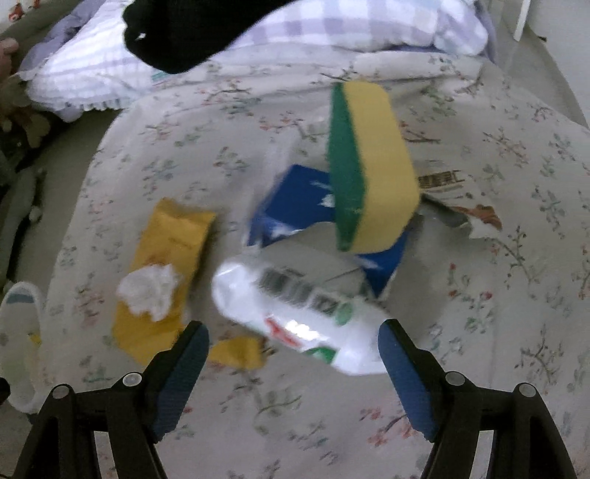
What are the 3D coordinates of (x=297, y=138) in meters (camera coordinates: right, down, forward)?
(0.004, -0.094, 0.205)

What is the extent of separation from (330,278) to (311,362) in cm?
5.3

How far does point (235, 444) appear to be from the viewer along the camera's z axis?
0.121m

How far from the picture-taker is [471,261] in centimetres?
14.1

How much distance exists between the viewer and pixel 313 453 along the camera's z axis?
0.112 meters

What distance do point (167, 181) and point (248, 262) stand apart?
0.525 ft

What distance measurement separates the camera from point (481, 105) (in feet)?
0.584

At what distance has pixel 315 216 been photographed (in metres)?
0.151

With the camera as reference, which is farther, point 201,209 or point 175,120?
point 175,120

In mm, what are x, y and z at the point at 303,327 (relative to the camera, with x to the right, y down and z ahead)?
(5, 39, 113)

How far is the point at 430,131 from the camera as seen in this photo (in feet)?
0.614

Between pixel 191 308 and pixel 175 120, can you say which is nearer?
pixel 191 308

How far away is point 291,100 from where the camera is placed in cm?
21.3

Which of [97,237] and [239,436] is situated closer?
[239,436]

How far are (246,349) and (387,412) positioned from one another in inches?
3.78

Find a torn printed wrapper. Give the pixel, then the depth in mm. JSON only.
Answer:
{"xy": [465, 206], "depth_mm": 144}

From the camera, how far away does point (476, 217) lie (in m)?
0.123

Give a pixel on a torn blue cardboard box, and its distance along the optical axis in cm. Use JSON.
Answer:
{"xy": [291, 206], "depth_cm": 15.6}

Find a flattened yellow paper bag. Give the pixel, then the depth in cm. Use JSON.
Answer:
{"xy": [166, 240], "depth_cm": 17.5}

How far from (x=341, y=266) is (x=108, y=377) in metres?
0.220

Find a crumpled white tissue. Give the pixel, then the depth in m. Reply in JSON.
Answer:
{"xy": [149, 289], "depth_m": 0.146}
